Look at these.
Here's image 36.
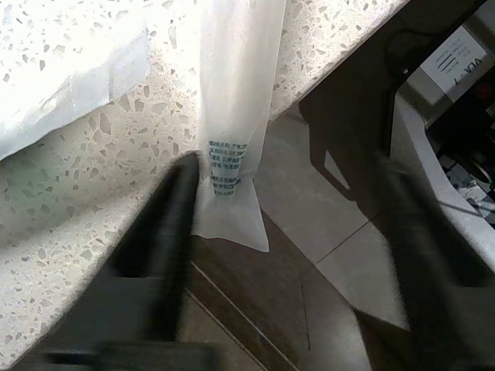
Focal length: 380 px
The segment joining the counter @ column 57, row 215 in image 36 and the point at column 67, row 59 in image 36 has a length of 6.2 centimetres.
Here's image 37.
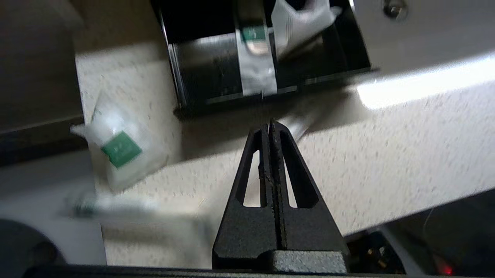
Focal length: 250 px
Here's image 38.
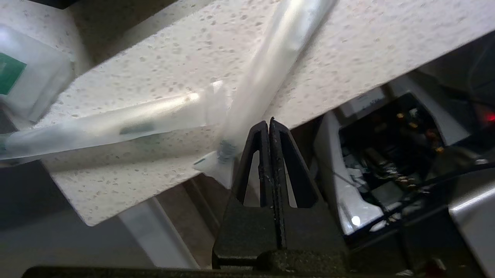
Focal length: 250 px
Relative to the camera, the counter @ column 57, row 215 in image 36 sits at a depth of 15.9 centimetres.
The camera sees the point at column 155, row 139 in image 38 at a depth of 22.2 centimetres.
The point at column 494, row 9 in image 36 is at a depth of 66.0 centimetres.
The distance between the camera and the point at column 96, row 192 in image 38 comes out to 23.7 centimetres.
